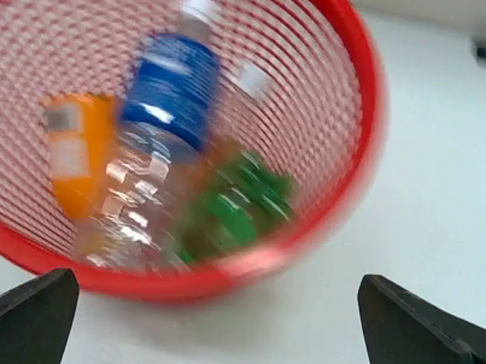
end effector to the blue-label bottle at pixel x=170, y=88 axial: 7.5 in.
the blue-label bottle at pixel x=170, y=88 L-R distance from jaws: Left 1.5 in.
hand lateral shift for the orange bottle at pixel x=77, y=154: Left 4.1 in.
